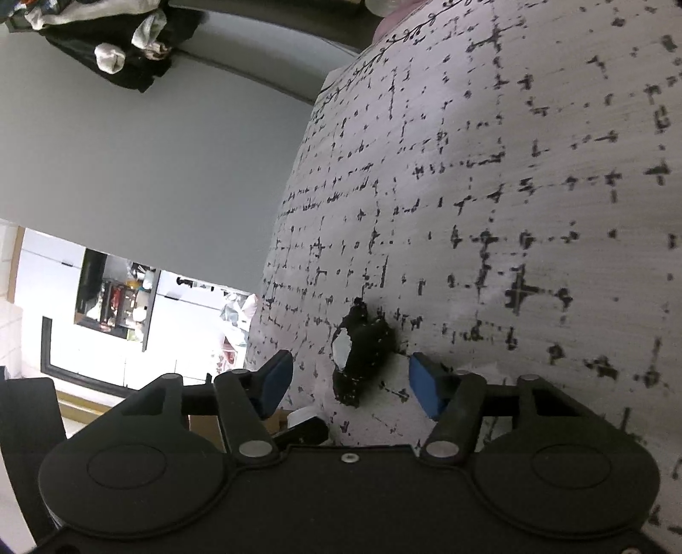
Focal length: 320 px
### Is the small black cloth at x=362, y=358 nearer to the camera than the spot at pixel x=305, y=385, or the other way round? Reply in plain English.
The small black cloth at x=362, y=358.

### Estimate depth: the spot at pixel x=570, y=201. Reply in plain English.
It's roughly 95 millimetres from the lens.

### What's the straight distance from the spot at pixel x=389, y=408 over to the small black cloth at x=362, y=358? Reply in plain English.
It's about 33 millimetres.

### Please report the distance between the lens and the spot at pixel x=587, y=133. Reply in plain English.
Maybe 88 millimetres.

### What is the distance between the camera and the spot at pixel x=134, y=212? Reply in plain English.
About 1025 millimetres.

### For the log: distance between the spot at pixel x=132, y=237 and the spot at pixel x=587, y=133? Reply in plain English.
It's about 1351 millimetres.

